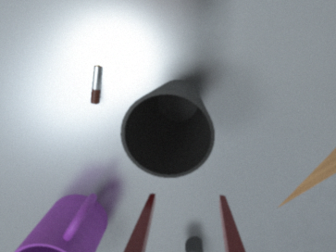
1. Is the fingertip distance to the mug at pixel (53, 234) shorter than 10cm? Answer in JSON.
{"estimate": false}
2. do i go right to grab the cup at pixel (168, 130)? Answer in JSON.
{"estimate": false}
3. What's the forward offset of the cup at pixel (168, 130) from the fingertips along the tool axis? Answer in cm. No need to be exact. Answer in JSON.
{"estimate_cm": 14}
